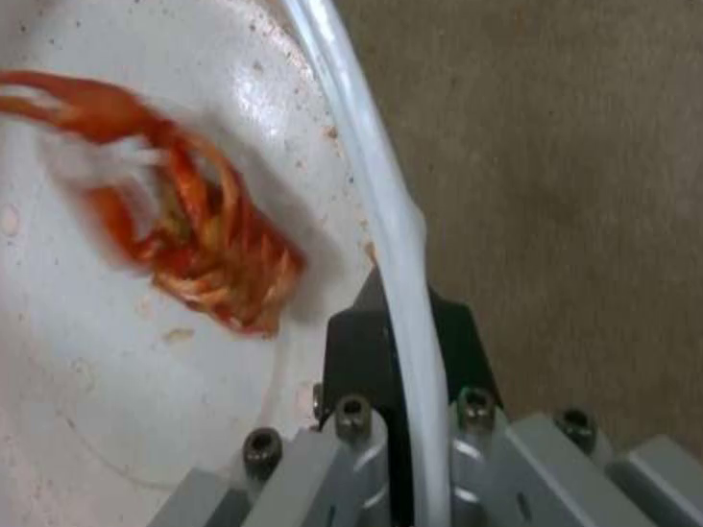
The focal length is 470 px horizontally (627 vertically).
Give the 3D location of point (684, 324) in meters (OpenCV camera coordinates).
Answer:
(0.472, 0.065, 0.663)

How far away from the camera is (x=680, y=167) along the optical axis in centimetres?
62.2

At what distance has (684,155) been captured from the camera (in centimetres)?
61.8

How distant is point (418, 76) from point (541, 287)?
11.84 inches

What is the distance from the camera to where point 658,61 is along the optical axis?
23.74 inches

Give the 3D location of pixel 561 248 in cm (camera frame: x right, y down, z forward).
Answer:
(30.8, -1.7, 68.8)

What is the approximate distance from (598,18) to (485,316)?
350 millimetres

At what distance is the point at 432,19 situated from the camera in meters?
0.665

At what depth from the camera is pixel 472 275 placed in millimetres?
737

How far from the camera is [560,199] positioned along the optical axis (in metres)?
0.673

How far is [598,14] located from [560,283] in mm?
282

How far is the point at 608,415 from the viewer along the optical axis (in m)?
0.720

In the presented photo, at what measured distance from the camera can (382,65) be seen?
27.44 inches

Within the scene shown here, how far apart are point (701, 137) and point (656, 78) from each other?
0.083m
